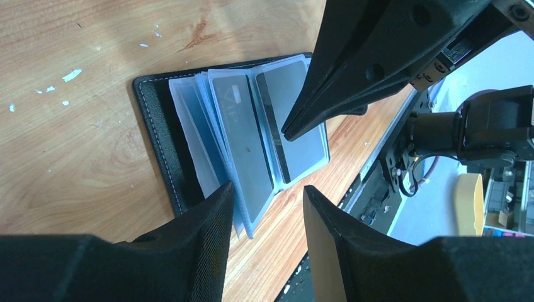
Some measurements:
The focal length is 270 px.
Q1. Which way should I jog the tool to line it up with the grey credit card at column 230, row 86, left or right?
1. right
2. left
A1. 2. left

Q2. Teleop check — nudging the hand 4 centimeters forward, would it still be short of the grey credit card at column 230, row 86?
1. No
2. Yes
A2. 2. Yes

